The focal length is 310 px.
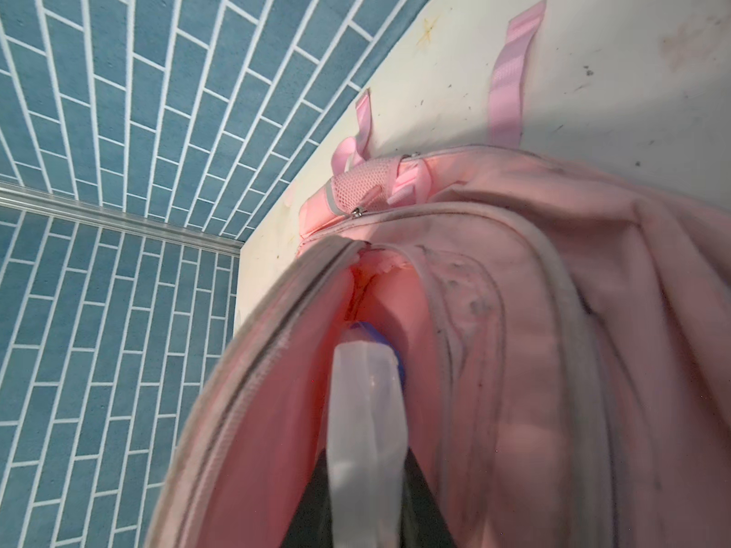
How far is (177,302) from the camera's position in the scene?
747mm

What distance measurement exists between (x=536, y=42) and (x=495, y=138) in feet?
0.207

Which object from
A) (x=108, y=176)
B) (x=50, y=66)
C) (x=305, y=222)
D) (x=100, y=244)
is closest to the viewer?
(x=305, y=222)

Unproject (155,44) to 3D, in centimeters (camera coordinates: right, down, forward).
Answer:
(-26.1, -26.7, 39.3)

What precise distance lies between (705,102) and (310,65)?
40.7 cm

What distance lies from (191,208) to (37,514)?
1.950ft

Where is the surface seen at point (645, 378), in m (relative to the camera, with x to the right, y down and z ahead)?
(0.079, 0.027, 0.086)

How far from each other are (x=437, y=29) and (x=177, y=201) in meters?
0.619

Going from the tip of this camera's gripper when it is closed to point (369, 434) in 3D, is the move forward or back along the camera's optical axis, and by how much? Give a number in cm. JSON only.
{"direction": "back", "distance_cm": 1.7}

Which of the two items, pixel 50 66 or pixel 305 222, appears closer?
pixel 305 222

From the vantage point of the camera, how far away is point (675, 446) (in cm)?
8.1

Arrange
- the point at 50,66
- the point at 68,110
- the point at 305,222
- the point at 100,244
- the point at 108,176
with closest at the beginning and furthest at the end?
the point at 305,222, the point at 50,66, the point at 68,110, the point at 108,176, the point at 100,244

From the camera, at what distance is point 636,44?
0.570ft

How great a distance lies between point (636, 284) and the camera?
0.094 metres

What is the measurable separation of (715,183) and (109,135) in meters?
0.709

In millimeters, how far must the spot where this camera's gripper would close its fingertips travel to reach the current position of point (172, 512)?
52

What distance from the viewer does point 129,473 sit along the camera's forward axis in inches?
23.69

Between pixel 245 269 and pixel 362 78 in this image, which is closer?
pixel 362 78

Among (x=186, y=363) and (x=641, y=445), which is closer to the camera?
(x=641, y=445)

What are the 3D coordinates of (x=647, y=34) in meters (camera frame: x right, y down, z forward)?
(0.150, -0.119, 0.171)

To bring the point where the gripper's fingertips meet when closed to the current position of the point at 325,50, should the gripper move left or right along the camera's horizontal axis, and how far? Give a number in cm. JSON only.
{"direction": "left", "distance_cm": 5.0}

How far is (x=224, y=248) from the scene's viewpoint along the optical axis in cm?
83.9

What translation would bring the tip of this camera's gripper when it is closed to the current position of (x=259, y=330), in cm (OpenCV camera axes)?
(-3.1, -3.7, 0.2)

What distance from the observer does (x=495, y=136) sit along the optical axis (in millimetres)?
233

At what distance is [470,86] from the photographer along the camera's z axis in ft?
0.870

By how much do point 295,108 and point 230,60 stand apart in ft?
0.340

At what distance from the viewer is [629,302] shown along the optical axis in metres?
0.094
